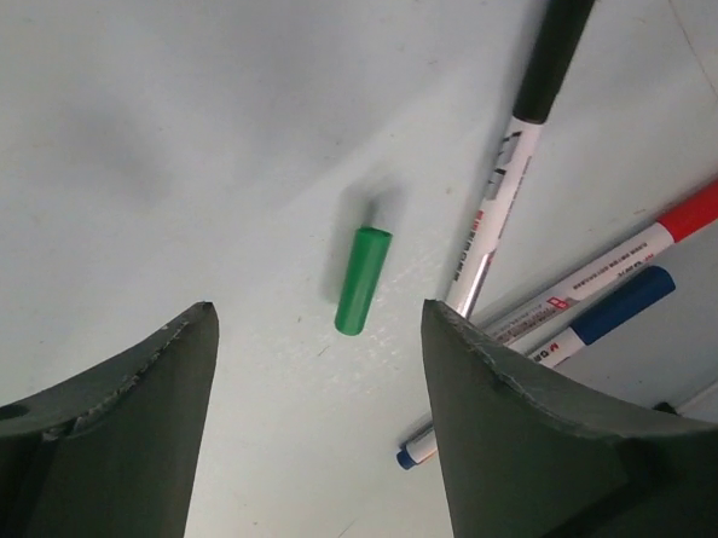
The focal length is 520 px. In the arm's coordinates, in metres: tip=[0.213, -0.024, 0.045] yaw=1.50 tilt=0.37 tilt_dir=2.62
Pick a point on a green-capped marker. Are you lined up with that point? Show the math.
Green-capped marker: at (370, 247)
Going straight down, the gripper lands at: (301, 250)
Offset right in the picture ≈ 0.022 m
Offset up in the picture ≈ 0.006 m
Picture right, in the arm's axes = (cos(yaw), sin(yaw)) = (cos(1.50), sin(1.50)) = (0.071, 0.997)
Picture up, in the arm's axes = (-sin(yaw), cos(yaw)) = (-0.997, 0.071)
Move = offset right × picture right + offset up × picture up = 0.022 × (0.071, 0.997) + 0.006 × (-0.997, 0.071) = (-0.004, 0.022) m
Goal = tip + move = (0.213, -0.024) + (-0.004, 0.022) = (0.209, -0.002) m
Distance to move = √((-0.004)² + 0.022²) = 0.022 m
Lined up (within 0.02 m)? 0.022 ≥ 0.02, so no
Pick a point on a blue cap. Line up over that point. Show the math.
Blue cap: at (652, 284)
Going straight down, the gripper lands at: (301, 250)
Offset right in the picture ≈ 0.138 m
Offset up in the picture ≈ -0.025 m
Picture right, in the arm's axes = (cos(yaw), sin(yaw)) = (cos(1.50), sin(1.50)) = (0.071, 0.997)
Picture up, in the arm's axes = (-sin(yaw), cos(yaw)) = (-0.997, 0.071)
Move = offset right × picture right + offset up × picture up = 0.138 × (0.071, 0.997) + (-0.025) × (-0.997, 0.071) = (0.035, 0.136) m
Goal = tip + move = (0.213, -0.024) + (0.035, 0.136) = (0.248, 0.112) m
Distance to move = √(0.035² + 0.136²) = 0.140 m
Already lined up (within 0.02 m)? 0.140 ≥ 0.02, so no
